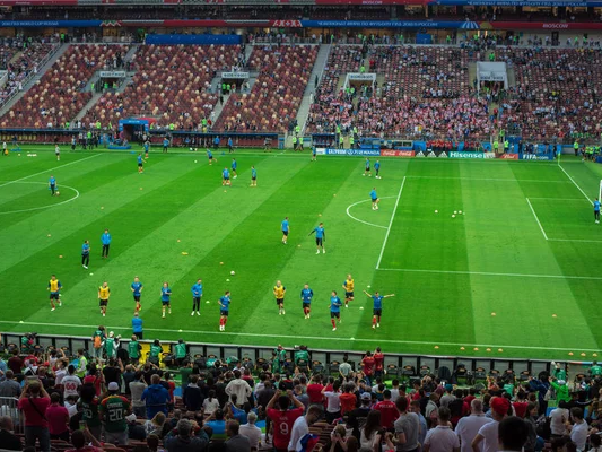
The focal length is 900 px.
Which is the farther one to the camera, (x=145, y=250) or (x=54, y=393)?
(x=145, y=250)

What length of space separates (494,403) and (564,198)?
39.6 metres

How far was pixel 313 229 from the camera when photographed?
42.3 m

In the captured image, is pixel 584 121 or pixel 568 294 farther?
pixel 584 121

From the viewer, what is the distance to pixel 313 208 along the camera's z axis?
4734cm

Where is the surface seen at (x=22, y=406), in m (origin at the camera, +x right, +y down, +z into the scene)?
(-4.45, 2.87, 14.36)

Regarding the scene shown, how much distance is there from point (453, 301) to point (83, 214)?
21.4 meters

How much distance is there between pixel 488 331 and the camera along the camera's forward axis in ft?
96.7

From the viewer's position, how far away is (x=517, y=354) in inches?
1088

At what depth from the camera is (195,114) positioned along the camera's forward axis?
76.0m

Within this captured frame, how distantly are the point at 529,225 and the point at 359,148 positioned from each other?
2618 cm

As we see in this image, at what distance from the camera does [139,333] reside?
28.3m

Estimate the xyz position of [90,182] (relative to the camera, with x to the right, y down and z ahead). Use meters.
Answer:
(-12.75, -2.64, 54.64)

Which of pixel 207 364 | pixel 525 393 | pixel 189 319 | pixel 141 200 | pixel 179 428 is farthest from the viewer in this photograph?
pixel 141 200

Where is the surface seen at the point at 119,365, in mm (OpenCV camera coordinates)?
(-4067, 3120, 20128)

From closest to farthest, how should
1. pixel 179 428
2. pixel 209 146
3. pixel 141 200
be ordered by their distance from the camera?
pixel 179 428 < pixel 141 200 < pixel 209 146

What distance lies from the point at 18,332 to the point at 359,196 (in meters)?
25.5

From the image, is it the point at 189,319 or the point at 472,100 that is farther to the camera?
the point at 472,100

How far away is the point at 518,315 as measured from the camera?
31.0 meters

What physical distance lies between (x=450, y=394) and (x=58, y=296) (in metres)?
18.8

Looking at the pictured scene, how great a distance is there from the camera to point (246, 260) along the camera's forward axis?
37.0 m

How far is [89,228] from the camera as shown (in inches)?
1670

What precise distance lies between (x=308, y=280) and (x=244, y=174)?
24081 millimetres
